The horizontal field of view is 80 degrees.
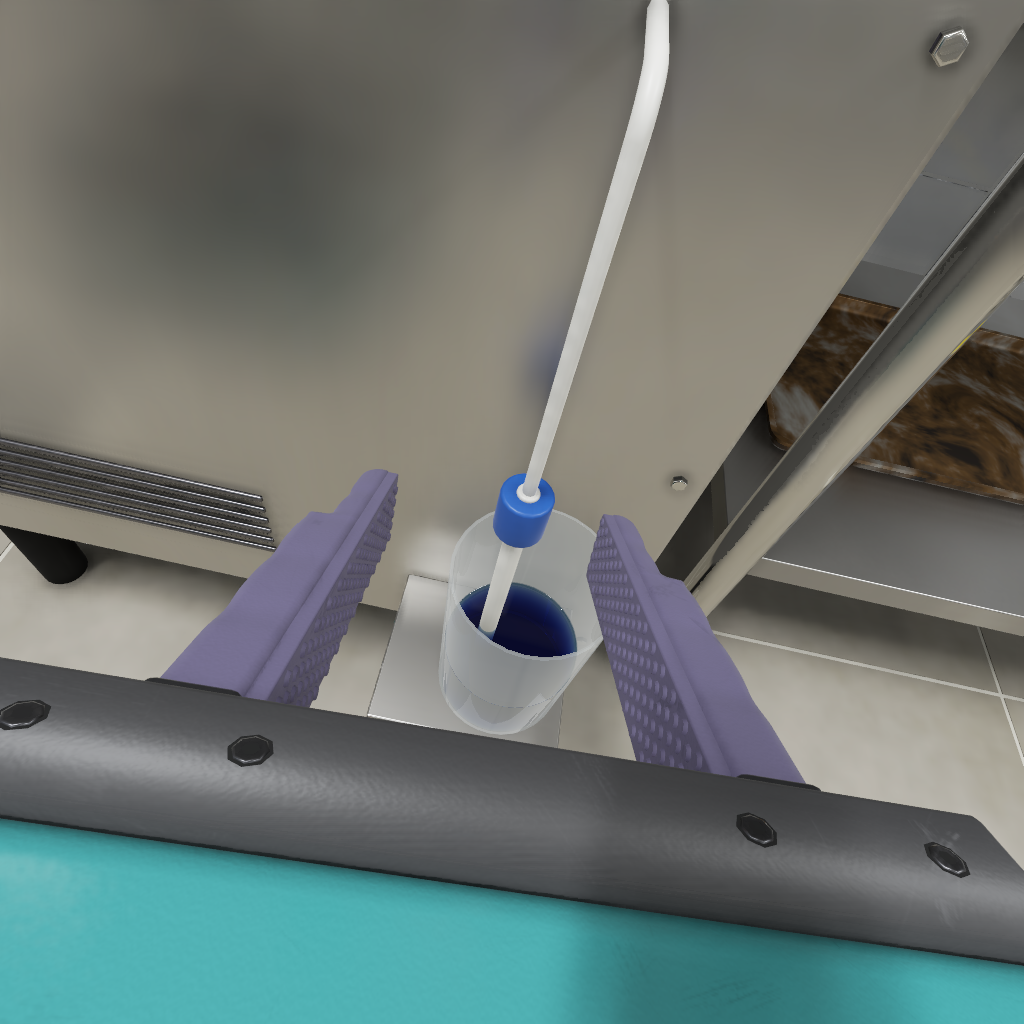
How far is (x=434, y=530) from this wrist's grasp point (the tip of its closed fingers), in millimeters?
247

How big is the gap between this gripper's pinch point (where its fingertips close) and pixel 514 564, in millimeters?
143

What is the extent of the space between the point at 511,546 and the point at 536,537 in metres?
0.022

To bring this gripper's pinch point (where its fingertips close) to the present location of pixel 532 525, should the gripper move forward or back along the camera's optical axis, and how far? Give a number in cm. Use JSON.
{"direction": "forward", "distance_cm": 9.4}

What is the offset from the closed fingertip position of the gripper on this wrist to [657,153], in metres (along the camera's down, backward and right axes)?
(-0.139, -0.021, 0.060)

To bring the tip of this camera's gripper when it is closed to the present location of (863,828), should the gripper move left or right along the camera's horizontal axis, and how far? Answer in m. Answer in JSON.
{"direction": "right", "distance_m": 0.049}

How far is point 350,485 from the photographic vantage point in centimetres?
42.2

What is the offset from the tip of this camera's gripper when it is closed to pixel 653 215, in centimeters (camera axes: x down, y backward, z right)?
(-12.4, -3.9, 6.3)

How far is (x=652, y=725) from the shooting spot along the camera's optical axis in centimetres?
12.4

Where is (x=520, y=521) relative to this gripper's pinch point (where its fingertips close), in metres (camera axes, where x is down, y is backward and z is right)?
(0.000, -0.092, 0.010)

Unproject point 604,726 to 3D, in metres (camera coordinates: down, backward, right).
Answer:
(0.242, -0.692, 0.105)

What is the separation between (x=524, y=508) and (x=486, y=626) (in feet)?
0.466

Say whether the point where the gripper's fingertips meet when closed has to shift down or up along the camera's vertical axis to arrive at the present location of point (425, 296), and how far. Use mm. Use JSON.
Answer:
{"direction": "up", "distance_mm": 108}

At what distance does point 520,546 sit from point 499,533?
0.042 ft

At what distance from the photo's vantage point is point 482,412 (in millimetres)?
348

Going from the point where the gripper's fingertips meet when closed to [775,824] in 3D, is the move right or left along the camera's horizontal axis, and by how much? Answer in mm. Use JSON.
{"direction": "right", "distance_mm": 37}

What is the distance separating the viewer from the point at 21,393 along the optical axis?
39.8 centimetres

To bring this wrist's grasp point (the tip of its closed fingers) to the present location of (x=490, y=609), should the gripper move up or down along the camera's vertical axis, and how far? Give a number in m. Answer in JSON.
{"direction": "down", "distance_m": 0.058}

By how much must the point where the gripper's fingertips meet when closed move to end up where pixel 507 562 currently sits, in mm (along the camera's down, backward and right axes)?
(24, -138, 3)

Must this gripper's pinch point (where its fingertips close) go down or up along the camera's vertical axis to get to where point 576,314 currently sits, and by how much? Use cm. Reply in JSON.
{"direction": "up", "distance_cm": 7.5}
